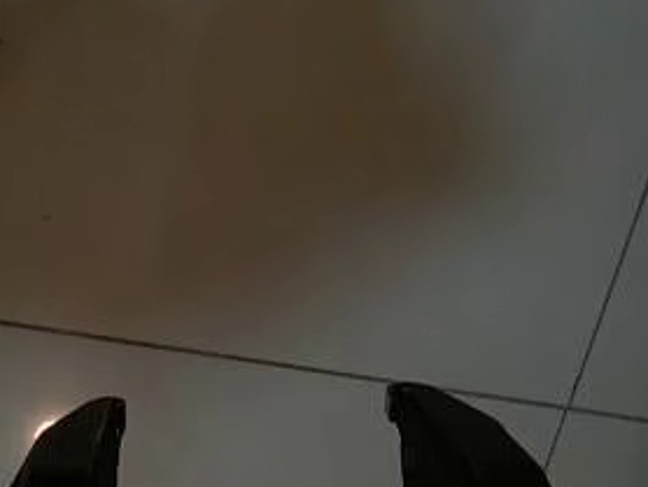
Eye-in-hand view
The additional distance from the camera to the surface at (609, 318), beyond the surface at (208, 360), is 135mm.
Of the surface at (586, 276) and the surface at (38, 185), the shallower in depth is the surface at (38, 185).
In the real scene, the surface at (24, 385) and the surface at (124, 150) are separated by 175mm, point to point.
Measured point to point, the surface at (586, 276) and the surface at (12, 68) are 474mm apart.
The surface at (12, 68) is at a depth of 576mm.
From the lens, the surface at (124, 150) is about 613mm away.
From the lens, the surface at (24, 385) is about 622mm away.
The distance separating the surface at (38, 185) and the surface at (609, 318) is roughly 474mm.
